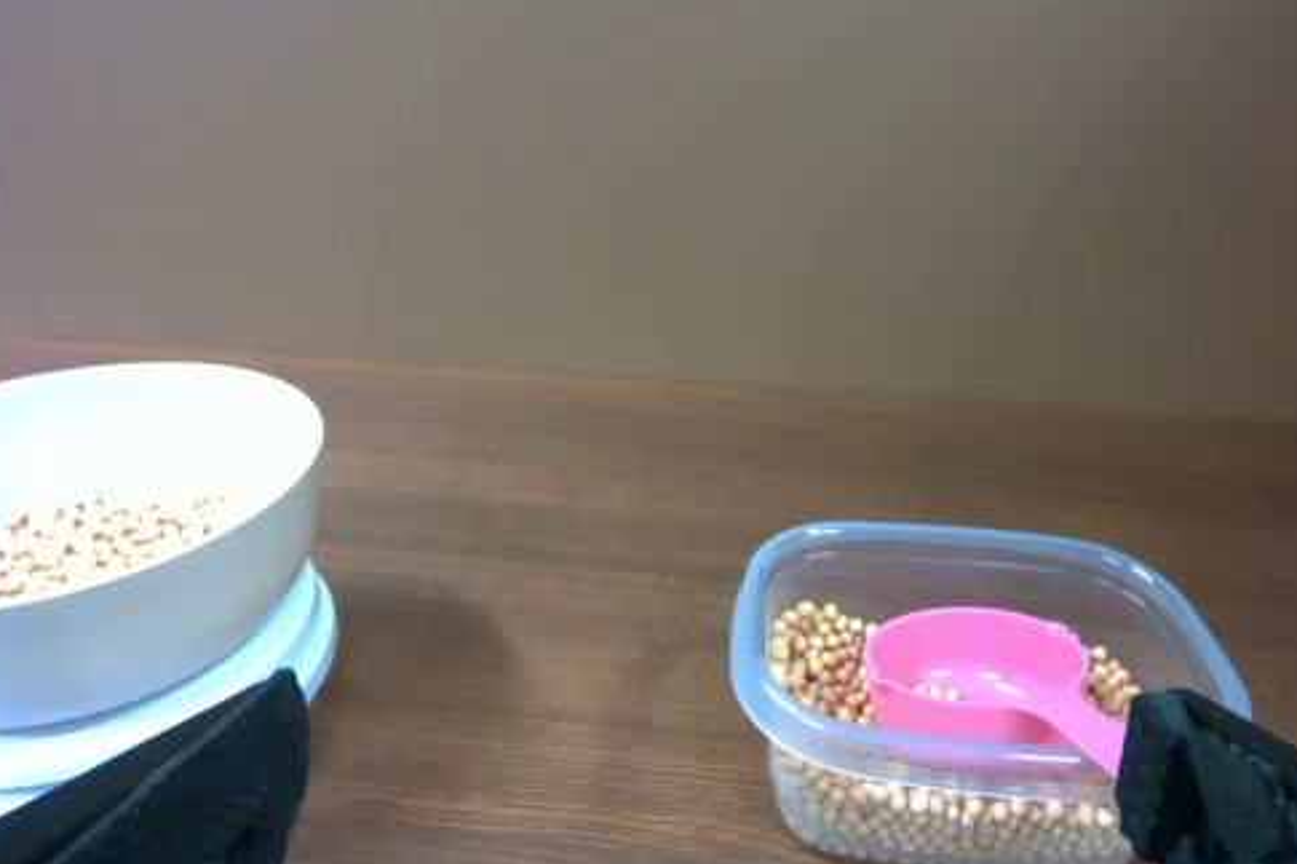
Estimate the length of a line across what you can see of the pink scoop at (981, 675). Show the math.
Actual span: about 7.3 cm
Opposite edges: (868, 652), (1082, 697)
Span in pixels = sqrt((1082 - 868)^2 + (697 - 652)^2) = 219 px
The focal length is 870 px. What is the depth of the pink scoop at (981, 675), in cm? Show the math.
Depth = focal length * actual span / span in pixels = 870 * 7.3 / 219 = 29.0 cm
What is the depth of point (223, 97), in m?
0.566
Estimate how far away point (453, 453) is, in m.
0.521
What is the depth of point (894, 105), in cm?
54.9
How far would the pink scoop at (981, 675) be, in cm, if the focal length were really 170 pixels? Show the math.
Depth = focal length * actual span / span in pixels = 170 * 7.3 / 219 = 5.7 cm
